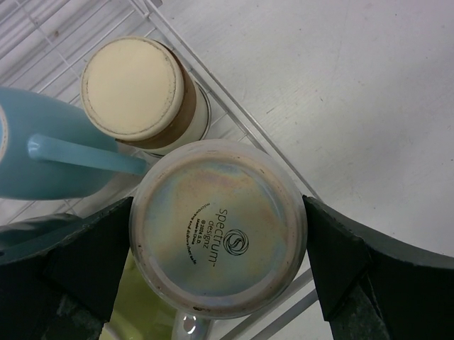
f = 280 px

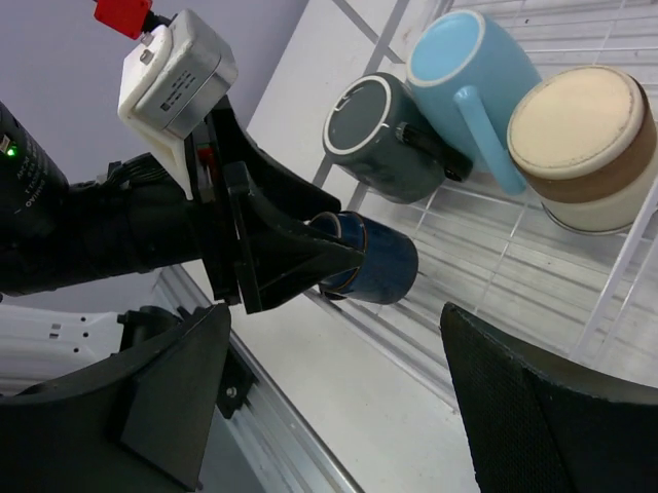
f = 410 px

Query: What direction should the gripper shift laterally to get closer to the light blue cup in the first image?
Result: Left.
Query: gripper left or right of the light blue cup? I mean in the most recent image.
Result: Left.
